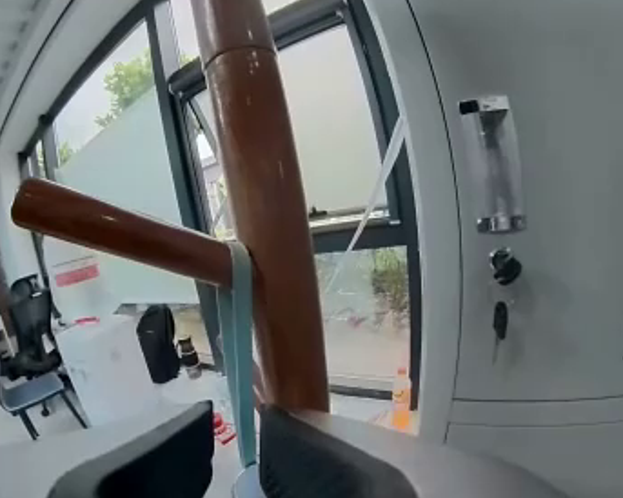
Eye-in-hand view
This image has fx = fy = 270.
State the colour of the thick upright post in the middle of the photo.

The upright post is brown.

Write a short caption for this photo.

A gripper's view of a strap hanging from a peg on a brown wooden post, in a room with large windows.

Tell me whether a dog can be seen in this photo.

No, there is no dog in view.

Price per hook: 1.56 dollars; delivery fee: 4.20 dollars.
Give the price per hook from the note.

The price per hook is 1.56 dollars.

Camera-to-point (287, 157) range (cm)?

approx. 10.9 cm

